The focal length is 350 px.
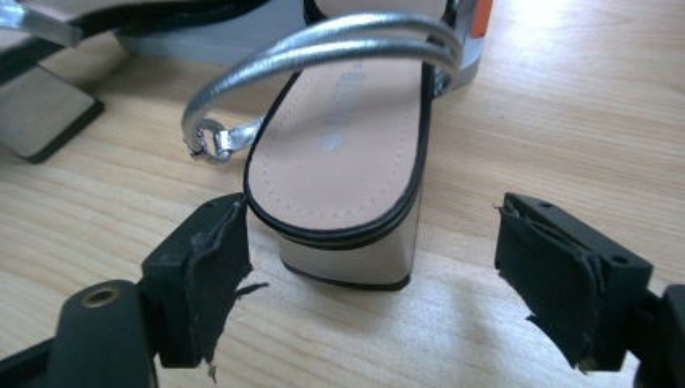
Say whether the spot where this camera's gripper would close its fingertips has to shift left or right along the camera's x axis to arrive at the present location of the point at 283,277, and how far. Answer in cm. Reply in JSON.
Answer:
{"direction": "left", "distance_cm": 3.2}

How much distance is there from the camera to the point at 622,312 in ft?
0.206

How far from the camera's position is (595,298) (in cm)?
6.3

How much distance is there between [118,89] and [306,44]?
175mm

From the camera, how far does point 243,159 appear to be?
0.173 metres

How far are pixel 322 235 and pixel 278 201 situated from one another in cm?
1.6

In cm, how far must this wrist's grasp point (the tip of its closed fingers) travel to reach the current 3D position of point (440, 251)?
4.1

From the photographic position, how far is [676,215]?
0.431 feet

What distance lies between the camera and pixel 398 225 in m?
0.092

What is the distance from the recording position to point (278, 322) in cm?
13.0

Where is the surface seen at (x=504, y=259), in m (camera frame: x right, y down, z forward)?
(0.043, 0.017, 0.091)

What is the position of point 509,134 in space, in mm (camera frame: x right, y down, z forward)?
(77, -27, 160)

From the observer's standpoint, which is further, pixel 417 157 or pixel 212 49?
pixel 212 49

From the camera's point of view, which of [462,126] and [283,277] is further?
[462,126]

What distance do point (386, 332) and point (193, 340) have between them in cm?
7.6

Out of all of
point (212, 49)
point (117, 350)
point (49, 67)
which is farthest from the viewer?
point (49, 67)

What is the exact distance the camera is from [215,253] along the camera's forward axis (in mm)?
73

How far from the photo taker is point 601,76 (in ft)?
0.560

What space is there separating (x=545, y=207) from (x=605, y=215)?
0.074 meters

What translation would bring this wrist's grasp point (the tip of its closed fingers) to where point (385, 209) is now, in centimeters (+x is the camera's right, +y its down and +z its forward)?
(0.2, -0.3, -2.4)

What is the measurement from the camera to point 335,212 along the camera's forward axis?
90mm

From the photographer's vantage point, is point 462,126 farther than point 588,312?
Yes

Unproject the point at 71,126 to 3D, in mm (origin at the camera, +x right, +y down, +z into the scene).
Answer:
(-151, -37, 195)

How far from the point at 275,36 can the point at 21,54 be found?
0.405 ft

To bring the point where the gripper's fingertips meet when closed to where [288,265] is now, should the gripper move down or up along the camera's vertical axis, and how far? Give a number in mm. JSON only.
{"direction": "down", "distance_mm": 22}

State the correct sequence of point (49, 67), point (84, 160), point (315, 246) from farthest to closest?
point (49, 67), point (84, 160), point (315, 246)

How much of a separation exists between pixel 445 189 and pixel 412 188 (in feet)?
0.207
